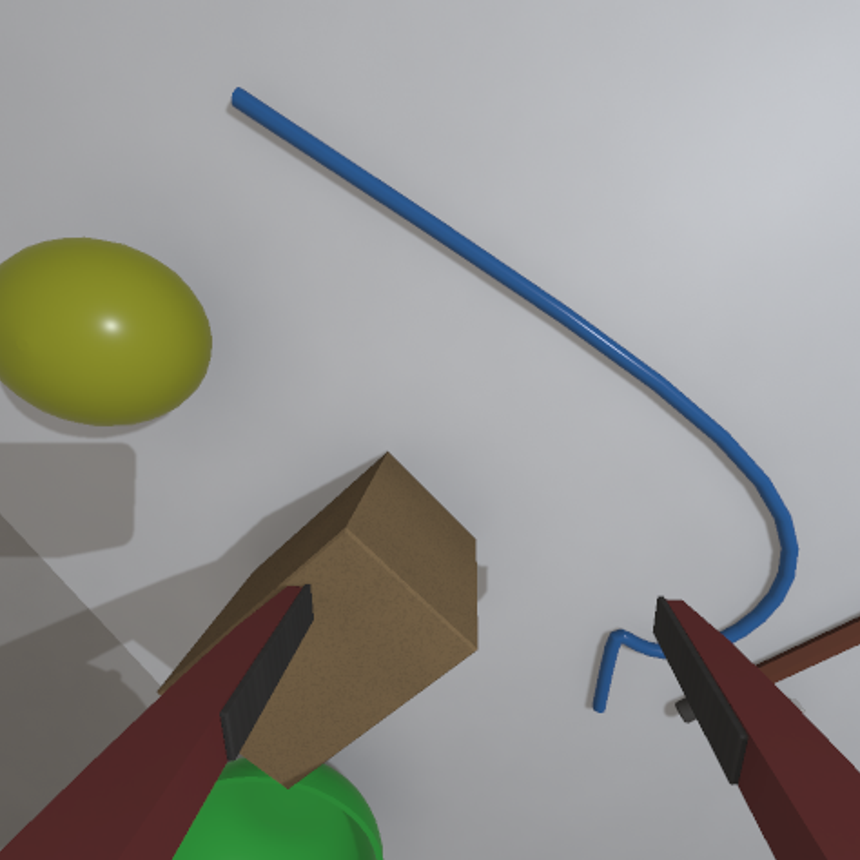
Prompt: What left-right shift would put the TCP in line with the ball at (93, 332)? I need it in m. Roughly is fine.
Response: 0.10 meters left.

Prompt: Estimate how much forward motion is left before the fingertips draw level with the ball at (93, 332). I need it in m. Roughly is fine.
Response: Still 0.01 meters.

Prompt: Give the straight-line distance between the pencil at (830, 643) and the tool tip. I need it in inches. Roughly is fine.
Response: 7 inches from the fingertips.

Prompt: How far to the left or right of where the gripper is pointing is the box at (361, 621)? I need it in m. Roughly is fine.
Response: Roughly 0.03 meters left for the box at (361, 621).

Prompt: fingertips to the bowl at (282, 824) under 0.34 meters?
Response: yes

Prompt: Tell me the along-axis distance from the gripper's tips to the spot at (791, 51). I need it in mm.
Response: About 68 millimeters.

